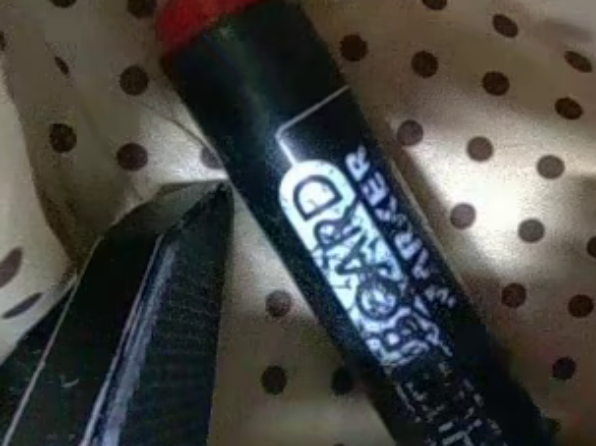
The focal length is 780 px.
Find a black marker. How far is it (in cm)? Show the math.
Location: (248, 65)
Endpoints: (337, 343), (451, 274)
Size in the image = √((451 − 337)² + (343 − 274)²) = 133 px
True size ≈ 1.6 cm
Depth = focal length × true size / size in the image = 780 × 1.6 / 133 = 9.4 cm
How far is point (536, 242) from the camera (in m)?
0.110
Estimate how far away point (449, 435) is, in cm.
9.4
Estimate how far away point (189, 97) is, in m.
0.095
